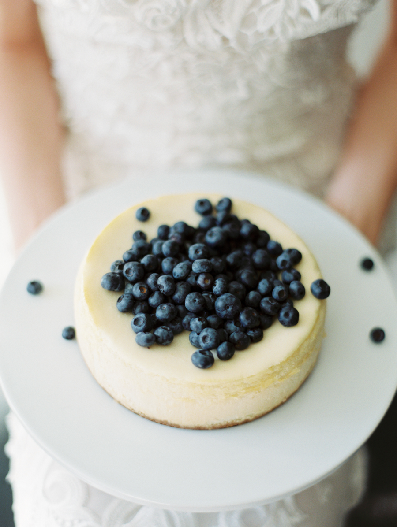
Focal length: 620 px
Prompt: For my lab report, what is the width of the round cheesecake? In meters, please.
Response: 0.183 metres

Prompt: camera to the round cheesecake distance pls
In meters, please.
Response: 0.457 metres

